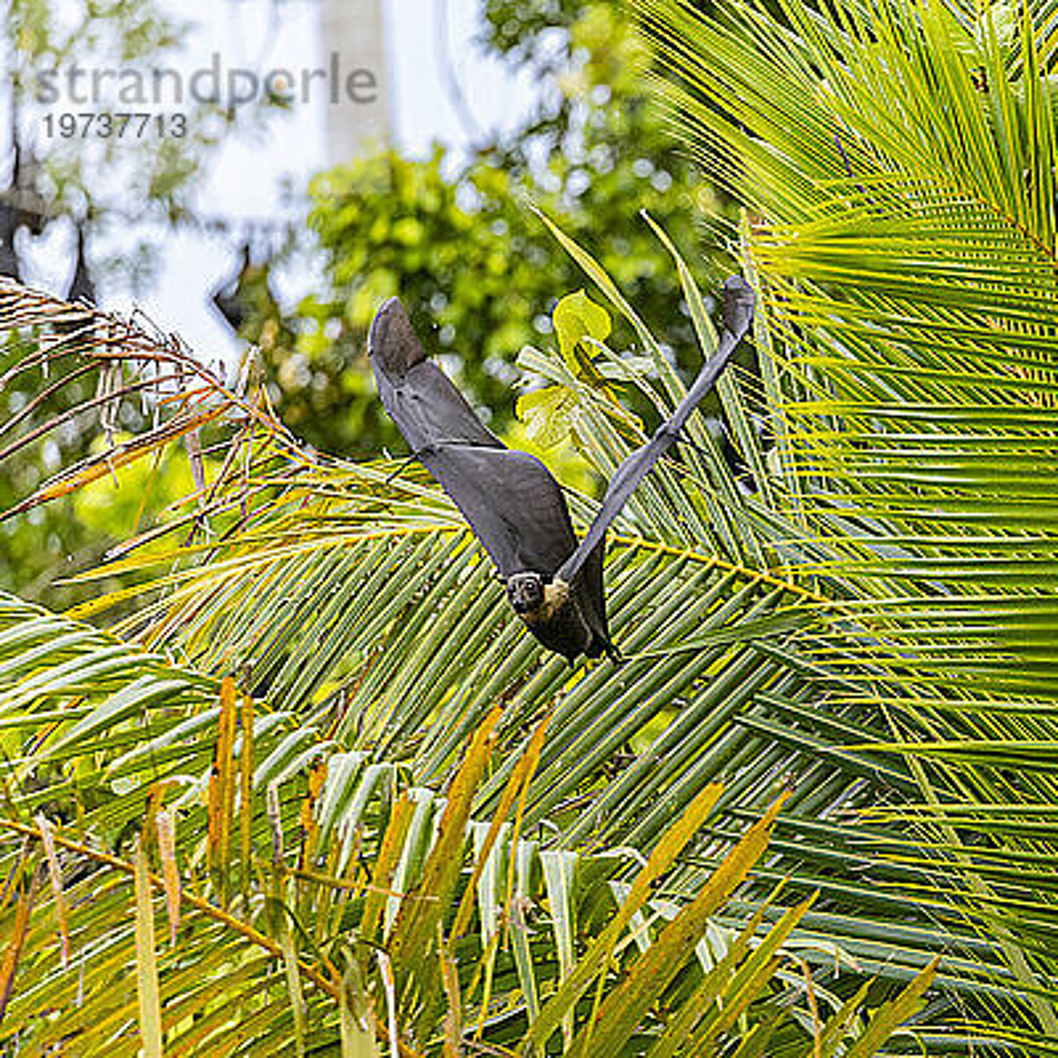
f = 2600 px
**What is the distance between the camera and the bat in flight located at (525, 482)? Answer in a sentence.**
The bat in flight located at (525, 482) sits 3.52 m from the camera.

